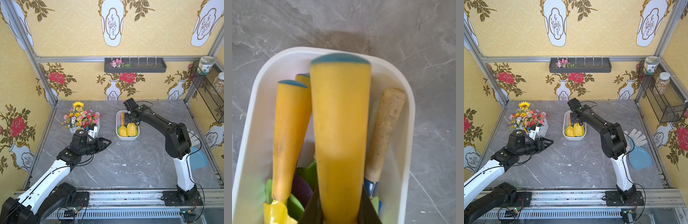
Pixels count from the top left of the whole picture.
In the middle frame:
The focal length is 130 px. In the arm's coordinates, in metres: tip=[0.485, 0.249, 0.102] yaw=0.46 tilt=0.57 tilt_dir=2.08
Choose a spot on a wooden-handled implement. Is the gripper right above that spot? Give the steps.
Wooden-handled implement: pixel (385, 131)
Going straight down, the gripper lands at: (338, 184)
Error right in the picture ≈ 0.045 m
Error up in the picture ≈ 0.037 m
Picture right, in the arm's axes = (cos(yaw), sin(yaw)) = (cos(0.46), sin(0.46)) = (0.896, 0.444)
Picture up, in the arm's axes = (-sin(yaw), cos(yaw)) = (-0.444, 0.896)
Move = error right × picture right + error up × picture up = 0.045 × (0.896, 0.444) + 0.037 × (-0.444, 0.896) = (0.024, 0.053) m
New position = tip + move = (0.485, 0.249) + (0.024, 0.053) = (0.509, 0.302) m
Length of the move = √(0.024² + 0.053²) = 0.058 m
Lined up (within 0.02 m)? 0.058 ≥ 0.02, so no
